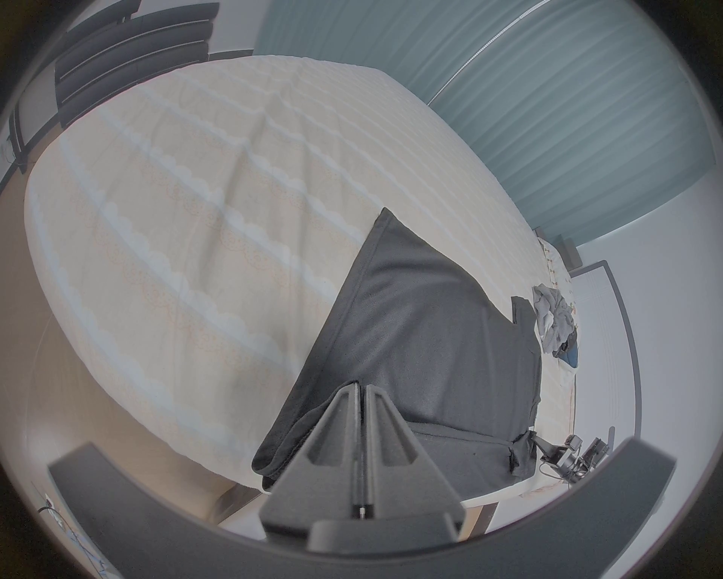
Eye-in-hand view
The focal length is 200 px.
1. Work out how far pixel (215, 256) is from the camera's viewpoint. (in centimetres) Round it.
14 centimetres
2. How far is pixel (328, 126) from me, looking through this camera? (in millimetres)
272 millimetres
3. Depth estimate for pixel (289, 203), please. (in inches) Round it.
8 inches
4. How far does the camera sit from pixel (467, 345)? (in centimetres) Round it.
26 centimetres
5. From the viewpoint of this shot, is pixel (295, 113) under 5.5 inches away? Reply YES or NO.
NO
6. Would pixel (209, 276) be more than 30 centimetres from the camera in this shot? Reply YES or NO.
NO
